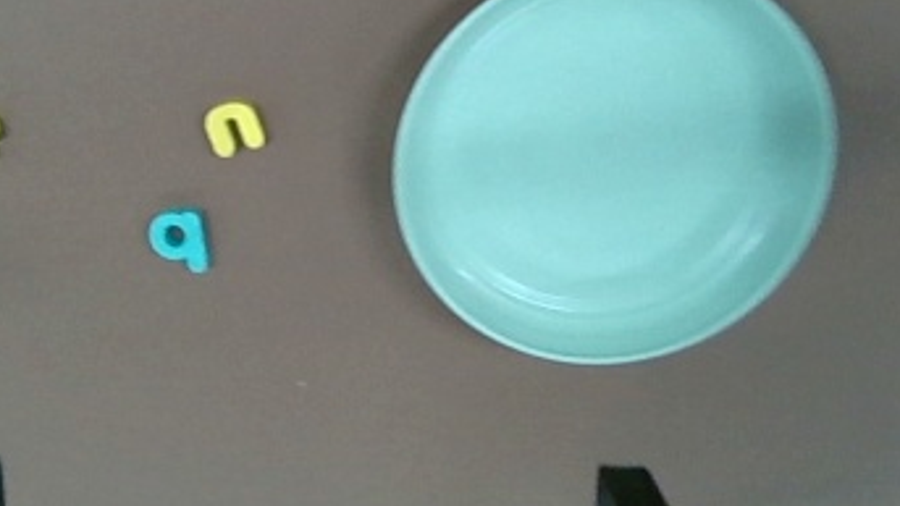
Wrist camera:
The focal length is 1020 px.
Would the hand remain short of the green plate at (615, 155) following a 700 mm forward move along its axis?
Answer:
no
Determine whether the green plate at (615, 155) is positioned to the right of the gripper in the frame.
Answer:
yes
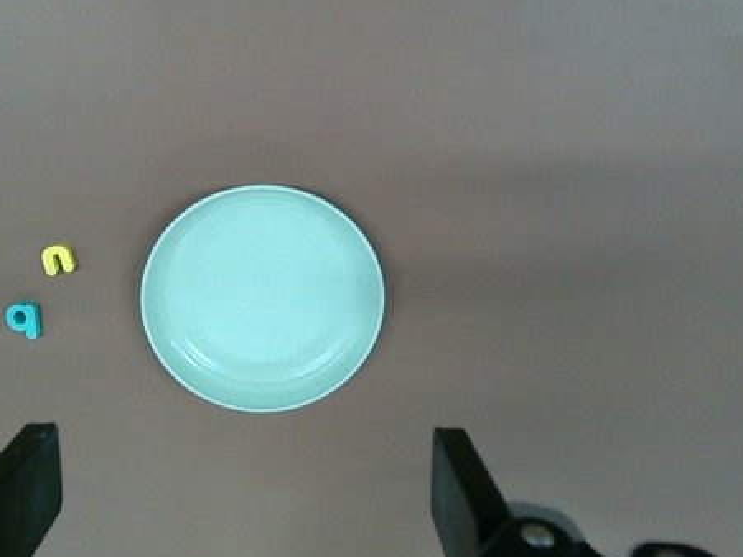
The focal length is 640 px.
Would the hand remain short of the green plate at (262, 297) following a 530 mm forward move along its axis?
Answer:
no
